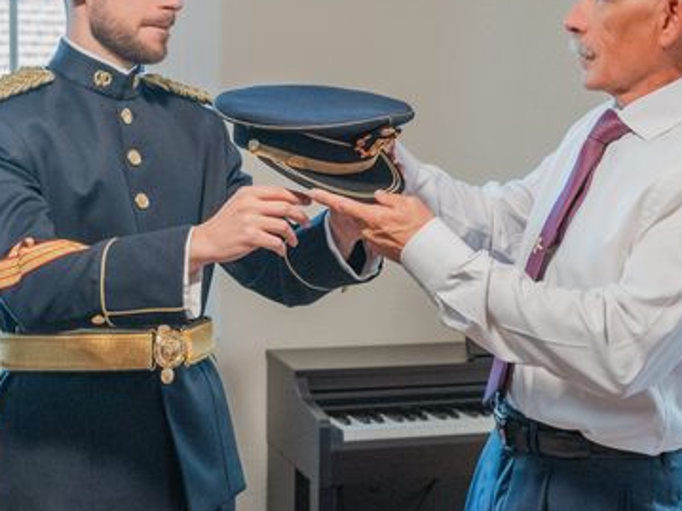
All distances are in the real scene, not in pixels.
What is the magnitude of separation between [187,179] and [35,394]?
0.40 metres

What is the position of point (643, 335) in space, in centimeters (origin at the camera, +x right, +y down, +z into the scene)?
(38, 10, 174)

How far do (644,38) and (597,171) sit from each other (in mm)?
208

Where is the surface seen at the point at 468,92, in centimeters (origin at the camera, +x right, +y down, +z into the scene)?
(34, -43, 361)

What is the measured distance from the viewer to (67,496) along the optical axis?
6.65 feet

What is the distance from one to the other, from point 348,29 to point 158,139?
1.47 metres

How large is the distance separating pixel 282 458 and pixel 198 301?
1.50 meters

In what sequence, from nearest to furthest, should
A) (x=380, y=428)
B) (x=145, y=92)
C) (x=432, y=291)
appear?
(x=432, y=291) < (x=145, y=92) < (x=380, y=428)

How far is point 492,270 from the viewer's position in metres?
1.81

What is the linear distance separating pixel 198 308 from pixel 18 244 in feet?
0.90

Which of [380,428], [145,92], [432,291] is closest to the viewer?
[432,291]

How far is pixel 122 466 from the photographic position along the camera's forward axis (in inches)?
80.8

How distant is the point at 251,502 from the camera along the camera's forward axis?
3542 millimetres

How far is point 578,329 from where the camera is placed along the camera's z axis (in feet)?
5.75

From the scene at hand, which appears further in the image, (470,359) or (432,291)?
(470,359)

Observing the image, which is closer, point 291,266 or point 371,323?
point 291,266

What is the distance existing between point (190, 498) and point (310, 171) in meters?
0.52

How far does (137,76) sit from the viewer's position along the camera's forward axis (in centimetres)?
214

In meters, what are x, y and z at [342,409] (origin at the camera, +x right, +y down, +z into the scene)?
(0.00, 0.36, 3.24)

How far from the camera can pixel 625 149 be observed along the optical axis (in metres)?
1.94

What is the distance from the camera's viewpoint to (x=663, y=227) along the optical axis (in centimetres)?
177

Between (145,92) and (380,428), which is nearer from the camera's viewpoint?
(145,92)

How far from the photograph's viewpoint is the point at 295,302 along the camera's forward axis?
222 centimetres
